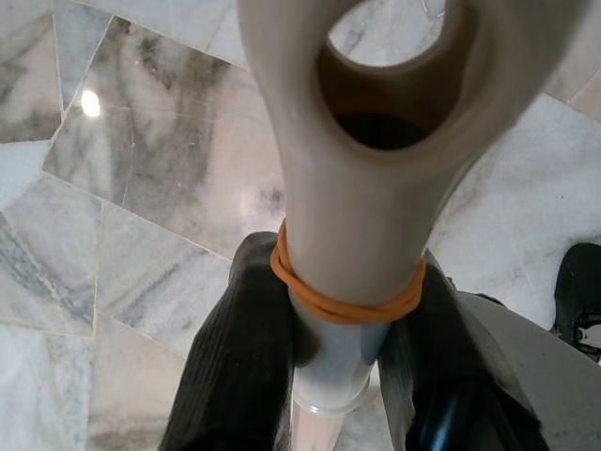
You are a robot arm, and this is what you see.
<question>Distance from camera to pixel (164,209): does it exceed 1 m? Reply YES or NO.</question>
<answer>NO.</answer>
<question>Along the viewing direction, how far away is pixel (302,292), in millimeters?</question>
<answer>62 mm.</answer>
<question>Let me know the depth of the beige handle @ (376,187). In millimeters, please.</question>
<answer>68 mm.</answer>
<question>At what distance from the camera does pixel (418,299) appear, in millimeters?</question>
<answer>67 mm.</answer>
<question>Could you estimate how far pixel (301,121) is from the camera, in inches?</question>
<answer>2.6 in.</answer>
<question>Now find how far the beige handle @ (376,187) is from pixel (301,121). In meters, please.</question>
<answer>0.017 m.</answer>
